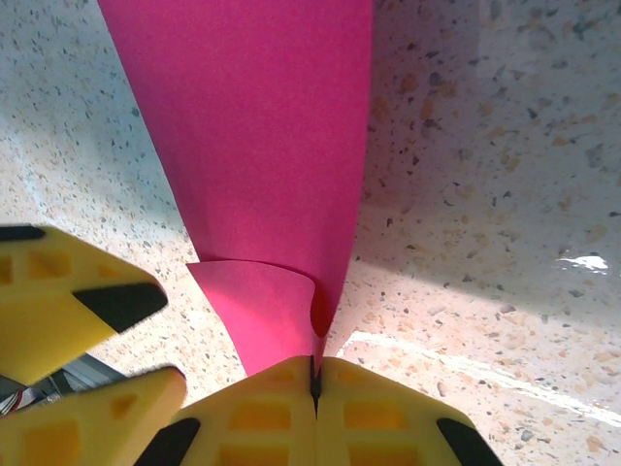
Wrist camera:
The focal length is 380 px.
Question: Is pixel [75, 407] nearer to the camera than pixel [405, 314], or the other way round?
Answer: Pixel [75, 407]

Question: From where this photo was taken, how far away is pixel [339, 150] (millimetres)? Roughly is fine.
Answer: Roughly 92mm

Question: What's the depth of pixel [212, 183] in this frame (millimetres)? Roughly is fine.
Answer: Roughly 116mm

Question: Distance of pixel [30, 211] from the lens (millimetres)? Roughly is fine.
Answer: Roughly 223mm

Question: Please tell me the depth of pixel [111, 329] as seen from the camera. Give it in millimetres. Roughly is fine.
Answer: Roughly 121mm

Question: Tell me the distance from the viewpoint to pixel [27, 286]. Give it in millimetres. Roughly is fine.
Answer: Roughly 100mm

